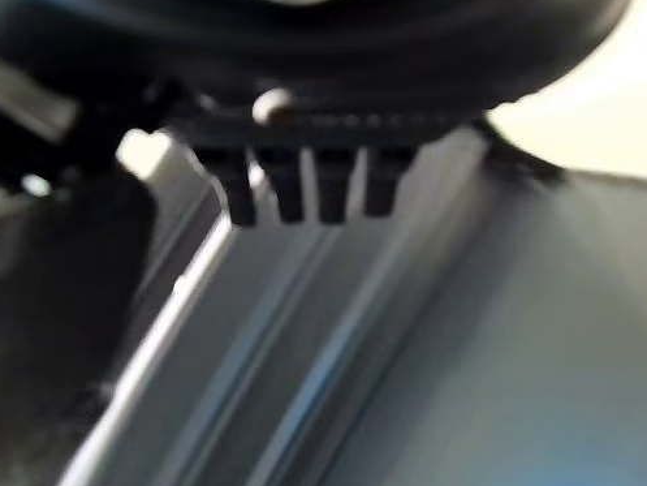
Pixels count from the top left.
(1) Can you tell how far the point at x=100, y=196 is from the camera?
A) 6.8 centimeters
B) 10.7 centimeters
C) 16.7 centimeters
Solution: A) 6.8 centimeters
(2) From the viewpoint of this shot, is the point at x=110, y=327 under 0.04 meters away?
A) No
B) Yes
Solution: A) No
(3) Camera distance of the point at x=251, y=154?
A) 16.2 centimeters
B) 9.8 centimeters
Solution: B) 9.8 centimeters
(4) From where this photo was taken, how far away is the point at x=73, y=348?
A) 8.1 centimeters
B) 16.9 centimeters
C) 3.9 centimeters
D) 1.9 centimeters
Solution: A) 8.1 centimeters
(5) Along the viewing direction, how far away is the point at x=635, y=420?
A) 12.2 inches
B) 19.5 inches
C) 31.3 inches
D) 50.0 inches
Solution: A) 12.2 inches
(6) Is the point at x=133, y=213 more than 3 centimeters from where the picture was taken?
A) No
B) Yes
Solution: B) Yes
